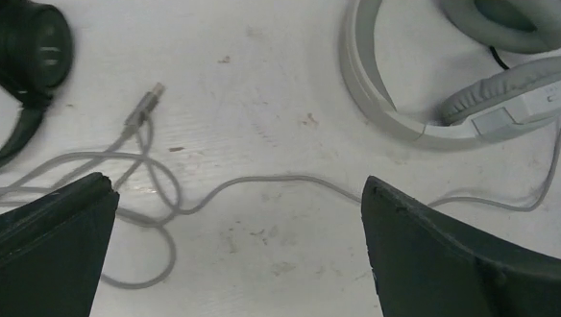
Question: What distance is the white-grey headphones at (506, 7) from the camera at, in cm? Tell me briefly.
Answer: The z-distance from the camera to the white-grey headphones at (506, 7) is 38.1 centimetres.

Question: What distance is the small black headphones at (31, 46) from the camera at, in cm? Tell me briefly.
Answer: The z-distance from the camera to the small black headphones at (31, 46) is 28.6 centimetres.

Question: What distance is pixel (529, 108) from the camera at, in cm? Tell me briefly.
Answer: The z-distance from the camera to pixel (529, 108) is 33.2 centimetres.

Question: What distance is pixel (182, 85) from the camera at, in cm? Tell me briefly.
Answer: The z-distance from the camera to pixel (182, 85) is 36.4 centimetres.

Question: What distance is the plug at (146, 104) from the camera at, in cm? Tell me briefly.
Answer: The z-distance from the camera to the plug at (146, 104) is 34.9 centimetres.

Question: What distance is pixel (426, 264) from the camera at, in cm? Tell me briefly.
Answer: The z-distance from the camera to pixel (426, 264) is 9.6 centimetres.

